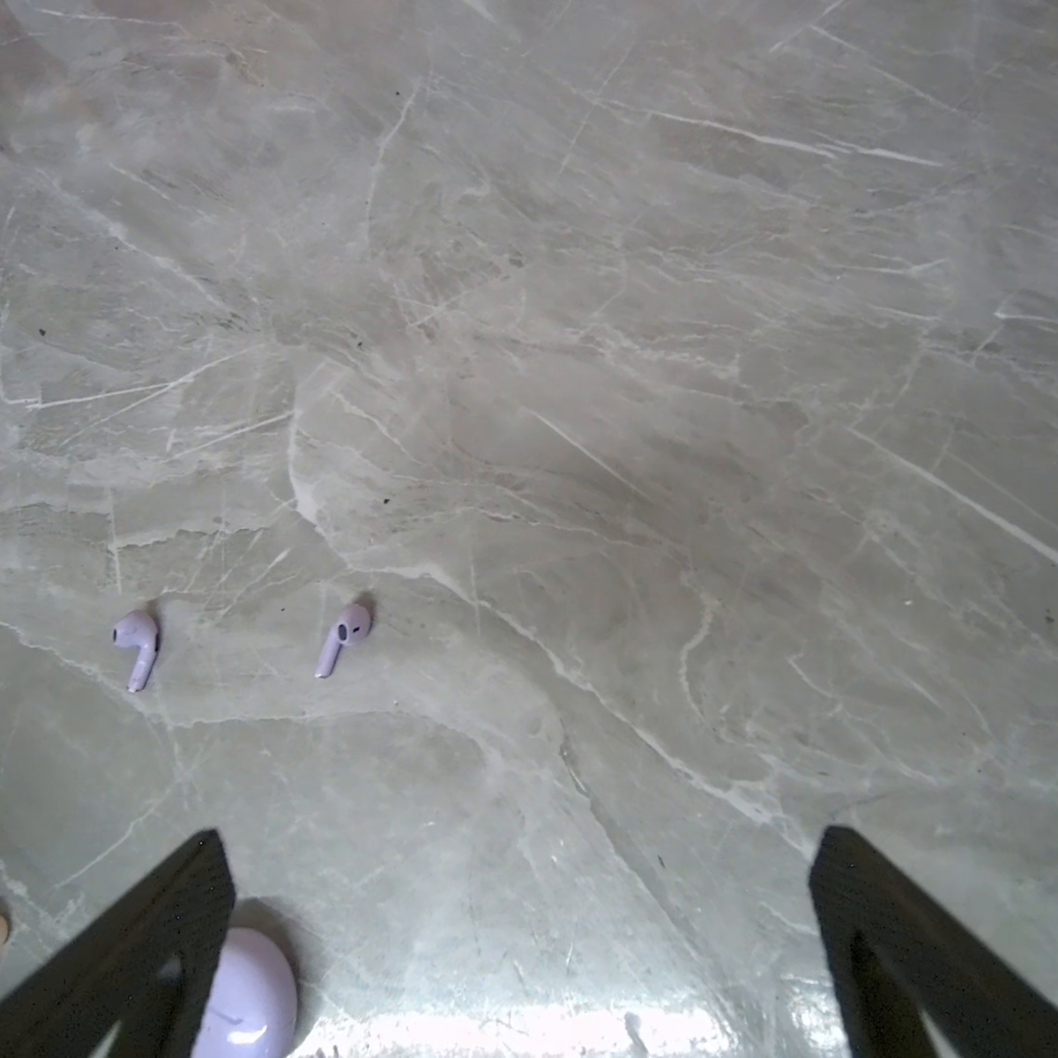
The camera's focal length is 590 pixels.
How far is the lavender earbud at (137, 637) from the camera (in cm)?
24.8
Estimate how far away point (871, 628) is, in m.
0.21
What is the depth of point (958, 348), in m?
0.23
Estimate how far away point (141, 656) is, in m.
0.26
